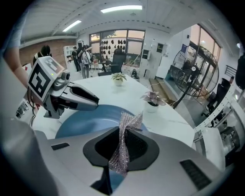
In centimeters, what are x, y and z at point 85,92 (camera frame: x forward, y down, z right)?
(17.2, -2.1, -12.2)

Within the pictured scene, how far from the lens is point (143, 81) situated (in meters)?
2.464

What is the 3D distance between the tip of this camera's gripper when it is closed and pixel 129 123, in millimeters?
22

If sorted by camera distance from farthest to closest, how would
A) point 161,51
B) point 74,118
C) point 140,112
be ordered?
point 161,51, point 140,112, point 74,118

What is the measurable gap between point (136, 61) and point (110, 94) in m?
3.173

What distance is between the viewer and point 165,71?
2.215m

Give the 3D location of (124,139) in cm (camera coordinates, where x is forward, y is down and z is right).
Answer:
(9.9, 7.9, 0.4)

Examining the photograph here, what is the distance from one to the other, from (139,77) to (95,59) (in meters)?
3.107

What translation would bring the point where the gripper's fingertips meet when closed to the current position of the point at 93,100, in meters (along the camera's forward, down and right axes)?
(0.079, -0.046, -0.088)

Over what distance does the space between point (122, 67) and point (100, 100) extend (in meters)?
3.086

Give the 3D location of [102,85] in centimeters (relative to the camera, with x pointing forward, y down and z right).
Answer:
(36.9, -9.0, -12.5)

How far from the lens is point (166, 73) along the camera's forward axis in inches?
88.54

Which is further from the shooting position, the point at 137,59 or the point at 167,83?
the point at 137,59

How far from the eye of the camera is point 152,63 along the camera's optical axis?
7.336ft

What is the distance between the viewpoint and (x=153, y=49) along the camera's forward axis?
1.865 m

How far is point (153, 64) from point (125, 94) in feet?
9.472

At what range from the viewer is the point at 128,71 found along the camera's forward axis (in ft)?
9.065

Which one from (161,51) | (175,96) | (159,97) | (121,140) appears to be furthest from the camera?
(161,51)

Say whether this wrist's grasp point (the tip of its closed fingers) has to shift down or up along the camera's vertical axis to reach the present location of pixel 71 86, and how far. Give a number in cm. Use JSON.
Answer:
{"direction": "up", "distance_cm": 8.8}

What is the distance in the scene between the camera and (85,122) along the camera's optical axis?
164 mm

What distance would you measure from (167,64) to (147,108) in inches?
123.09

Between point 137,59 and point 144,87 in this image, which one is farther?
point 137,59

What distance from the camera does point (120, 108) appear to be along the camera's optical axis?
188 mm

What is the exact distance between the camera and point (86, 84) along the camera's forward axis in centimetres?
35.7

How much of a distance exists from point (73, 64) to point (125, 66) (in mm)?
3017

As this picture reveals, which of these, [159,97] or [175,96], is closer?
[159,97]

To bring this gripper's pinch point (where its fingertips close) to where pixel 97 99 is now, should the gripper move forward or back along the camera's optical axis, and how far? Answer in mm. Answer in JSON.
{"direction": "forward", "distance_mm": 79}
